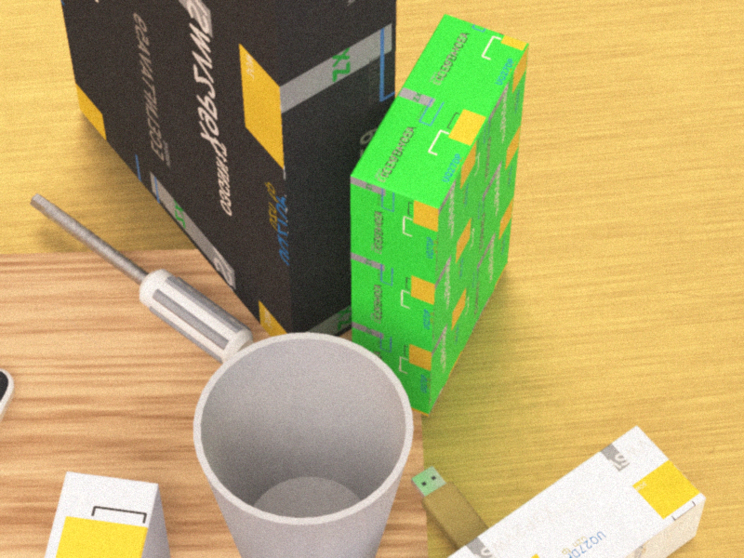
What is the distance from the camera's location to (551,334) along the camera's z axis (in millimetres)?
1035

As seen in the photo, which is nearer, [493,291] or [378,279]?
[378,279]

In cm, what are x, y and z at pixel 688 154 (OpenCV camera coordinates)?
(16.0, -6.3, 109.4)

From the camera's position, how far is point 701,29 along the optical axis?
1.139 meters

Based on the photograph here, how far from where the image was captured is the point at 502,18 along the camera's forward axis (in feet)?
3.749

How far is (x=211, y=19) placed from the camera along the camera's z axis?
2.862 feet

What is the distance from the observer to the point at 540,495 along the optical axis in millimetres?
943

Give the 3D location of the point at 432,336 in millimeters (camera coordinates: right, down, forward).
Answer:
(27, 25, 950)

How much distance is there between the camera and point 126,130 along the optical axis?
1.057m

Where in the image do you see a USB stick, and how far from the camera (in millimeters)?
(448, 508), 972 millimeters

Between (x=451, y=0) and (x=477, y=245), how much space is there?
22.4 centimetres

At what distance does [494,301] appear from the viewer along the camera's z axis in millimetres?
1045

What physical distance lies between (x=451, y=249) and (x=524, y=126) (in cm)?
19.9

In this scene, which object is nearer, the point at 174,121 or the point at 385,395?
the point at 385,395

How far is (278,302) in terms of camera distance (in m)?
0.993

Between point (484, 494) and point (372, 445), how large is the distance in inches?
2.81

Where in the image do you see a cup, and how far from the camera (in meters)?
(304, 446), 0.969 meters

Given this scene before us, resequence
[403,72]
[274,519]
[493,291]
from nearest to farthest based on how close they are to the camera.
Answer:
[274,519] → [493,291] → [403,72]

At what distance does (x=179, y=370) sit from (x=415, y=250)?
17.3cm
